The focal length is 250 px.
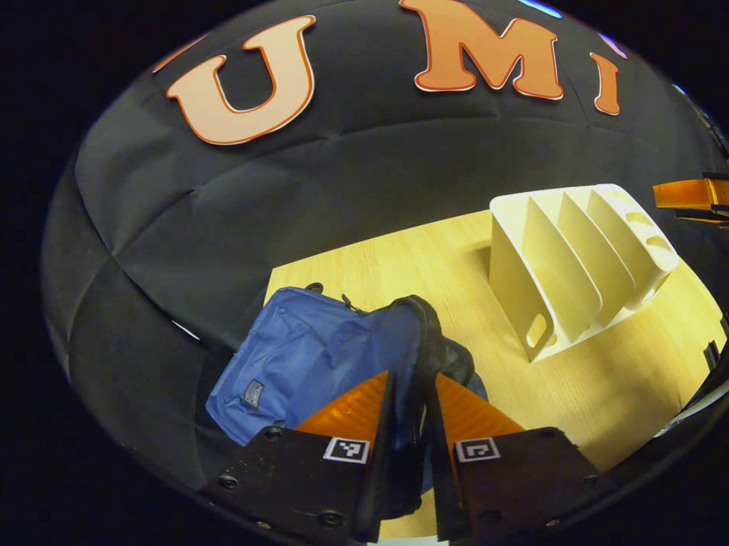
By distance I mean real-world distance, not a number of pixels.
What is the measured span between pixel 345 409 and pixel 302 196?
52.2 centimetres

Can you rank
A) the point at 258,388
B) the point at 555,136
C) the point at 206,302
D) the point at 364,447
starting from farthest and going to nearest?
the point at 206,302
the point at 555,136
the point at 258,388
the point at 364,447

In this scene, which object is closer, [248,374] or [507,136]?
[248,374]

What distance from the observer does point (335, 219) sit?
595 millimetres

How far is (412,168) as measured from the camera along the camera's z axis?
18.99 inches

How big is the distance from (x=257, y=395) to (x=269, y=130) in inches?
20.70

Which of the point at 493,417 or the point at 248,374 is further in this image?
the point at 248,374

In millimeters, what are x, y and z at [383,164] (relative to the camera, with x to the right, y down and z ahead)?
(33, -262, 470)

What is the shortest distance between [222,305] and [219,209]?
329 millimetres

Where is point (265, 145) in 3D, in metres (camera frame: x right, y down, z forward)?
(-0.211, -0.290, 0.399)

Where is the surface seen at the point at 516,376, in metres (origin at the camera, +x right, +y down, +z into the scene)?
(0.231, 0.185, 0.291)

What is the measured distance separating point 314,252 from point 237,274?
0.243m

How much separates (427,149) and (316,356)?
48.9 centimetres

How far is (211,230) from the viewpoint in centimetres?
52.8

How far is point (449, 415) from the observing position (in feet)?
0.272

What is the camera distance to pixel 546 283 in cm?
35.6

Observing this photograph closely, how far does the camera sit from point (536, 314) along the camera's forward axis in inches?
10.12

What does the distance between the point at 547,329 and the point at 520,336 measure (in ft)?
0.359

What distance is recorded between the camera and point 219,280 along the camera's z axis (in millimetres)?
617

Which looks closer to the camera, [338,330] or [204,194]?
[338,330]

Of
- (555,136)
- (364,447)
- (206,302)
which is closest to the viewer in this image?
(364,447)

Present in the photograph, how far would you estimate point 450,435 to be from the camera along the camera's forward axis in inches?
2.66

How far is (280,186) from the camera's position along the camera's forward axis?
49.1 cm
